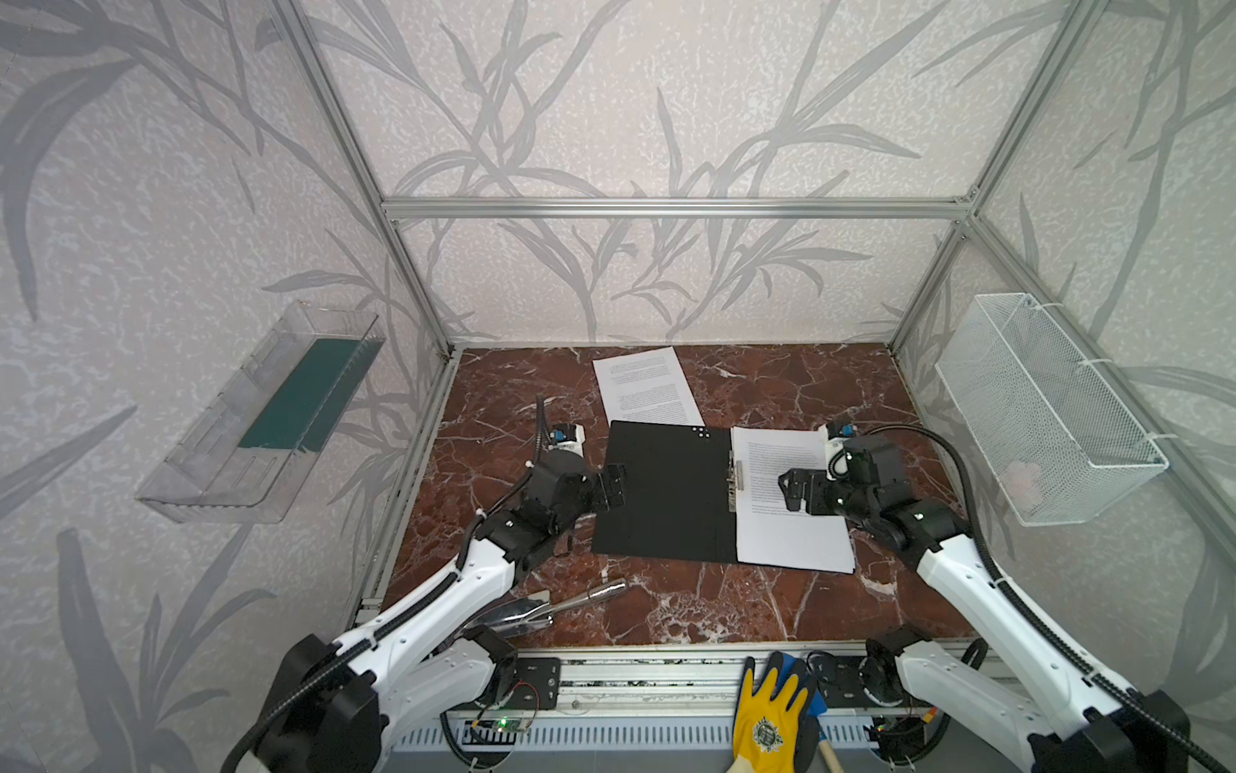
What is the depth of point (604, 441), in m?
1.057
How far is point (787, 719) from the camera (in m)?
0.705
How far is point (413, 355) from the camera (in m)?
1.142
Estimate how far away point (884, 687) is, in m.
0.673
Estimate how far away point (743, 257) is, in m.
1.087
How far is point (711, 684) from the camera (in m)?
0.770
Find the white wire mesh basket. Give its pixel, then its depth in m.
(1058, 458), 0.772 m
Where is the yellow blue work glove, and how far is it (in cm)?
(779, 712), 71.1 cm
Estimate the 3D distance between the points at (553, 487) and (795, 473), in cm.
36.9
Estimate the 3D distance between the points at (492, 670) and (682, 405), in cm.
65.6
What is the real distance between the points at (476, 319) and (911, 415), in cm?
108.6
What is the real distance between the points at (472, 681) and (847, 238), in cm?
107.1
